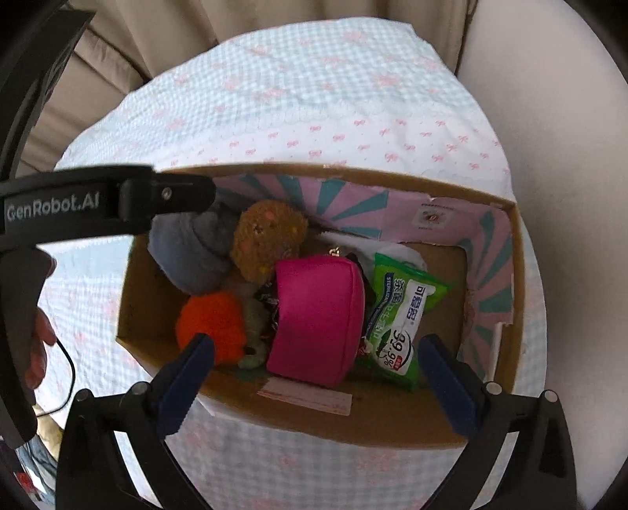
### If I flick the box seen at (478,321) sideways toward whichever left-or-right border of the image is closest, does it go right or left?
right

### Suppose someone mistakenly exchanged the positions of the green wipes pack seen at (406,291) and the brown plush toy seen at (271,231). Would the green wipes pack seen at (406,291) end up on the left or right of the brown plush toy seen at (271,231) from this camera's view?
left

### Is it wrong to say that the green wipes pack seen at (406,291) sits right of the brown plush toy seen at (271,231) from the camera's point of view?
no

